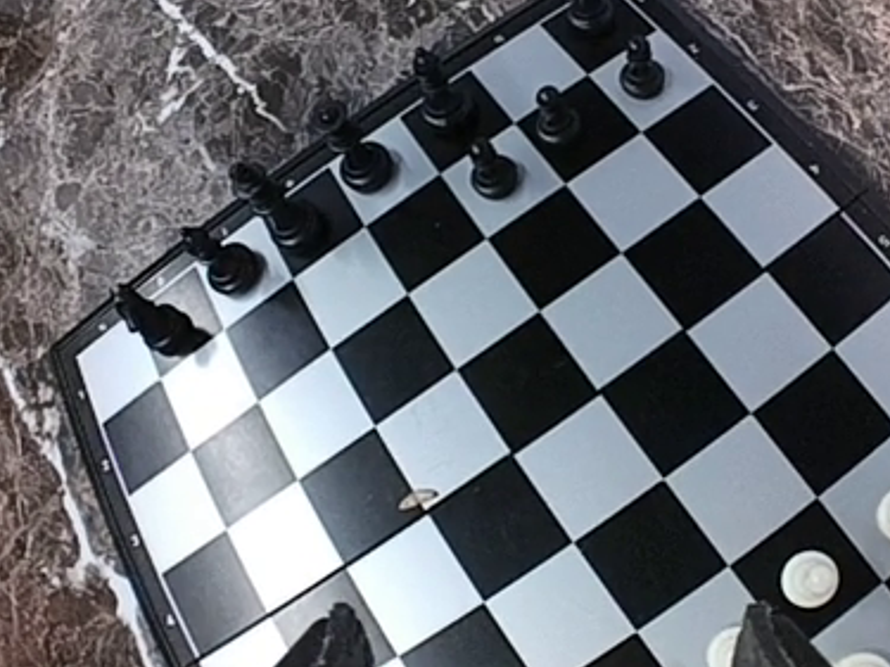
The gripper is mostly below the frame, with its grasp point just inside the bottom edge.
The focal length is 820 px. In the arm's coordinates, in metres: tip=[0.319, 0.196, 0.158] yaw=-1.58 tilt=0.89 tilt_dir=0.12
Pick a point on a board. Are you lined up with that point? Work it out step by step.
Board: at (660, 369)
Going straight down, the gripper lands at: (625, 627)
Gap right in the picture ≈ 0.013 m
Gap up in the picture ≈ 0.075 m
Picture right, in the arm's axes = (cos(yaw), sin(yaw)) = (cos(-1.58), sin(-1.58)) = (-0.009, -1.000)
Picture up, in the arm's axes = (-sin(yaw), cos(yaw)) = (1.000, -0.009)
Move = gap right × picture right + gap up × picture up = 0.013 × (-0.009, -1.000) + 0.075 × (1.000, -0.009) = (0.075, -0.014) m
Target = tip + move = (0.319, 0.196) + (0.075, -0.014) = (0.394, 0.182) m
Length of the move = √(0.075² + (-0.014)²) = 0.076 m
Lined up (within 0.02 m)? 0.076 ≥ 0.02, so no
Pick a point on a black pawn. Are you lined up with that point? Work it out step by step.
Black pawn: at (233, 269)
Going straight down, the gripper lands at: (625, 627)
Gap right in the picture ≈ -0.131 m
Gap up in the picture ≈ 0.115 m
Picture right, in the arm's axes = (cos(yaw), sin(yaw)) = (cos(-1.58), sin(-1.58)) = (-0.009, -1.000)
Picture up, in the arm's axes = (-sin(yaw), cos(yaw)) = (1.000, -0.009)
Move = gap right × picture right + gap up × picture up = -0.131 × (-0.009, -1.000) + 0.115 × (1.000, -0.009) = (0.116, 0.130) m
Target = tip + move = (0.319, 0.196) + (0.116, 0.130) = (0.435, 0.326) m
Length of the move = √(0.116² + 0.130²) = 0.174 m
Lined up (within 0.02 m)? 0.174 ≥ 0.02, so no
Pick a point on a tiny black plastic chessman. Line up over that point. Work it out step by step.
Tiny black plastic chessman: at (492, 172)
Going straight down, the gripper lands at: (625, 627)
Gap right in the picture ≈ -0.038 m
Gap up in the picture ≈ 0.143 m
Picture right, in the arm's axes = (cos(yaw), sin(yaw)) = (cos(-1.58), sin(-1.58)) = (-0.009, -1.000)
Picture up, in the arm's axes = (-sin(yaw), cos(yaw)) = (1.000, -0.009)
Move = gap right × picture right + gap up × picture up = -0.038 × (-0.009, -1.000) + 0.143 × (1.000, -0.009) = (0.143, 0.037) m
Target = tip + move = (0.319, 0.196) + (0.143, 0.037) = (0.462, 0.233) m
Length of the move = √(0.143² + 0.037²) = 0.148 m
Lined up to begin with (within 0.02 m)? 0.148 ≥ 0.02, so no
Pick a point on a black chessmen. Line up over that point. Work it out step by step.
Black chessmen: at (366, 167)
Going straight down, the gripper lands at: (625, 627)
Gap right in the picture ≈ -0.084 m
Gap up in the picture ≈ 0.151 m
Picture right, in the arm's axes = (cos(yaw), sin(yaw)) = (cos(-1.58), sin(-1.58)) = (-0.009, -1.000)
Picture up, in the arm's axes = (-sin(yaw), cos(yaw)) = (1.000, -0.009)
Move = gap right × picture right + gap up × picture up = -0.084 × (-0.009, -1.000) + 0.151 × (1.000, -0.009) = (0.152, 0.083) m
Target = tip + move = (0.319, 0.196) + (0.152, 0.083) = (0.471, 0.279) m
Length of the move = √(0.152² + 0.083²) = 0.173 m
Lined up to begin with (within 0.02 m)? 0.173 ≥ 0.02, so no
